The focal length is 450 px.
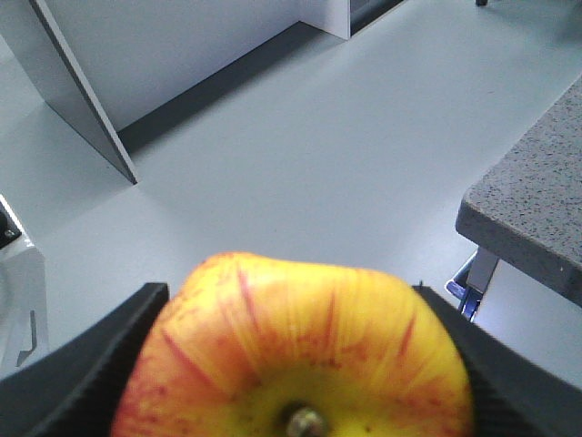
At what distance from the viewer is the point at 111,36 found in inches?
63.85

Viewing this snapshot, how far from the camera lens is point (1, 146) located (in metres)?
1.851

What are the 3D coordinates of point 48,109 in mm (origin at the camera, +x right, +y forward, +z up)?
(-1060, 1980, 410)

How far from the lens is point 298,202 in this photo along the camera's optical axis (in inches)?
58.55

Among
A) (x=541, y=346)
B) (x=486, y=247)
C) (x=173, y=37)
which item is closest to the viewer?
(x=486, y=247)

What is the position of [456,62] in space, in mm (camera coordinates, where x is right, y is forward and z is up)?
(684, 1871, 583)

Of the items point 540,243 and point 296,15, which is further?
point 296,15

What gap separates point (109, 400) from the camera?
78 millimetres

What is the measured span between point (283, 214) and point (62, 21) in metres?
0.959

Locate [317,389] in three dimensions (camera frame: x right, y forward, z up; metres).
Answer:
(0.005, 0.081, -0.033)

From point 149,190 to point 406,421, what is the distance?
1614 mm

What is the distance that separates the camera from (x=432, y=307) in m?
0.096

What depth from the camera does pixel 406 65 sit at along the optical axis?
6.225 feet

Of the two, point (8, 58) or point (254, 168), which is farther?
point (8, 58)

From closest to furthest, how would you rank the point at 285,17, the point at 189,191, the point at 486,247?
the point at 486,247 < the point at 189,191 < the point at 285,17

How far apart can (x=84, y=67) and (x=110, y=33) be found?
155 millimetres

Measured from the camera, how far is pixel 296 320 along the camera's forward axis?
8.1 centimetres

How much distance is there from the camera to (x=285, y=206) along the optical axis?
1.486 meters

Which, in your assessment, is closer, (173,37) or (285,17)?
(173,37)

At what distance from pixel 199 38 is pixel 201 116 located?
33.1cm

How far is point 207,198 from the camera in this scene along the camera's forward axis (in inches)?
60.92

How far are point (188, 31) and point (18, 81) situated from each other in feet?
3.097

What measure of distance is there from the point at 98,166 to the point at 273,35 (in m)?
1.025
